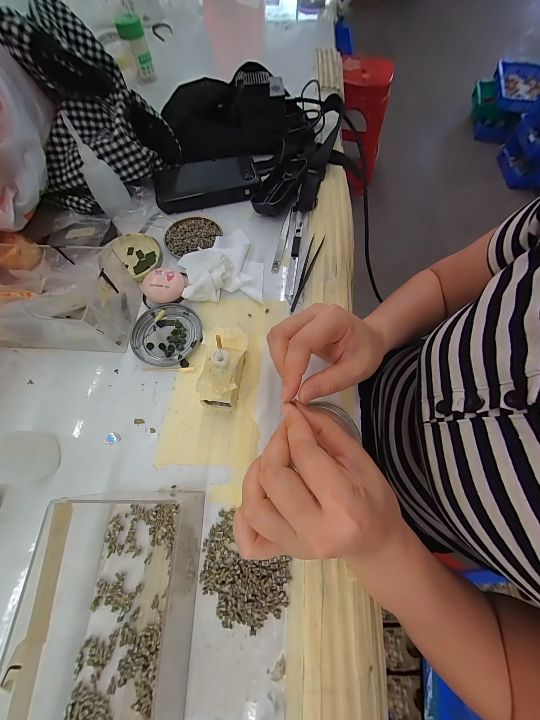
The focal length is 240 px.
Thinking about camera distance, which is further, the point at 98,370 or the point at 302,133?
the point at 302,133

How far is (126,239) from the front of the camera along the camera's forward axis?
1.109 feet

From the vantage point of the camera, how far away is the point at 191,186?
1.148 feet

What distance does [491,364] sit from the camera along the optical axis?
0.626ft

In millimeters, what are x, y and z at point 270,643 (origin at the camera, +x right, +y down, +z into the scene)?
(1, 218, 186)

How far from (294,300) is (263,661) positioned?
329mm

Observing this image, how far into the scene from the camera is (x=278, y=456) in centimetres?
14.7

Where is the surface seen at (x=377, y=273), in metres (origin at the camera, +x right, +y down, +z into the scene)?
(0.826, -0.665, 1.848)

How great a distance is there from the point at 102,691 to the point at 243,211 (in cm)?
51.2

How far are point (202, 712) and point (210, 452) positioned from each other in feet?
0.570

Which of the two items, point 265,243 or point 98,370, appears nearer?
point 98,370

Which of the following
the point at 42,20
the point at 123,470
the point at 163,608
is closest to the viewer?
the point at 163,608

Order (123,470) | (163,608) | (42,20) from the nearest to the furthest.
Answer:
(163,608), (123,470), (42,20)

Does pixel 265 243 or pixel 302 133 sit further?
pixel 302 133

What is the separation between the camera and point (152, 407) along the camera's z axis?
0.255 metres

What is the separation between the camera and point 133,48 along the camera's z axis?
1.596 feet

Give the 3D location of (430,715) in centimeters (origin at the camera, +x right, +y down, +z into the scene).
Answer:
(23.1, 51.3, 34.8)

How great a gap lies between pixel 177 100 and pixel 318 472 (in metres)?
0.594

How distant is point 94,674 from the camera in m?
0.176

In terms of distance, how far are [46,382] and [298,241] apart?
34.8 centimetres

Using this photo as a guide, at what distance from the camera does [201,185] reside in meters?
0.350

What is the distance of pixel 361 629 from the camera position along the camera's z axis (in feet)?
0.606

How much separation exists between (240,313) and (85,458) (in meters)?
0.219
